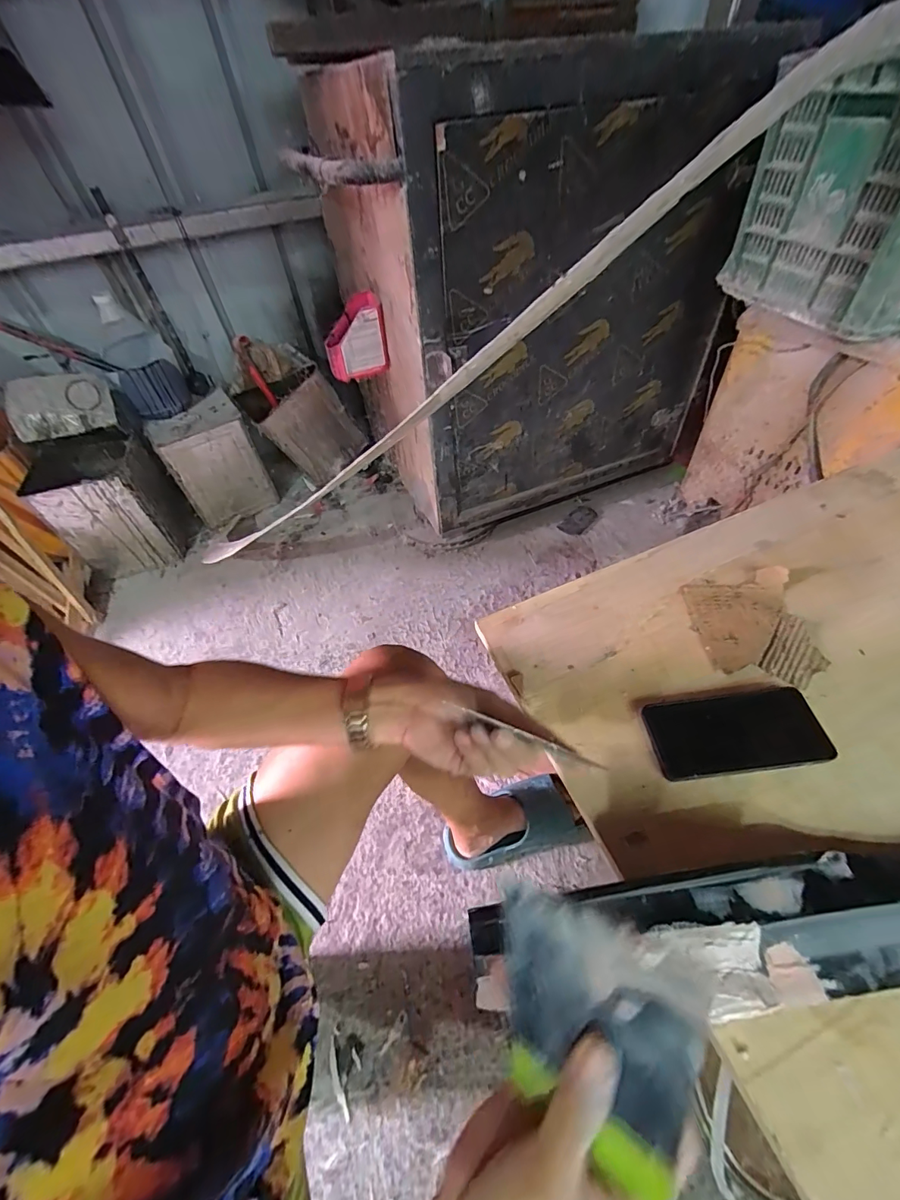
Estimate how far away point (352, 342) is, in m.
0.943
